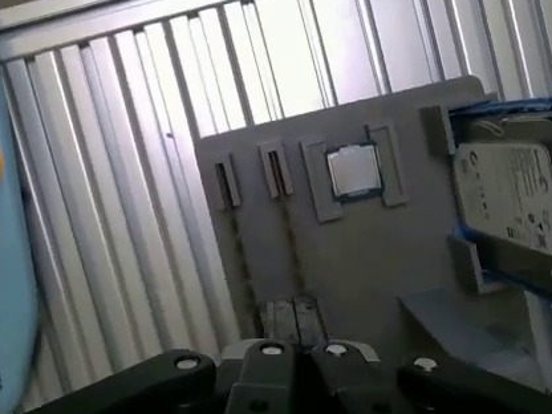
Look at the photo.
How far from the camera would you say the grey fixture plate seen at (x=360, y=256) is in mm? 378 mm
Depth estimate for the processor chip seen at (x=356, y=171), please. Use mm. 359 mm
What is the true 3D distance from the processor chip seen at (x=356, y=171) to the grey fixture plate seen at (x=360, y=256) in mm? 62 mm
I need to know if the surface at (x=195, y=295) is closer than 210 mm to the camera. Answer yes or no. no
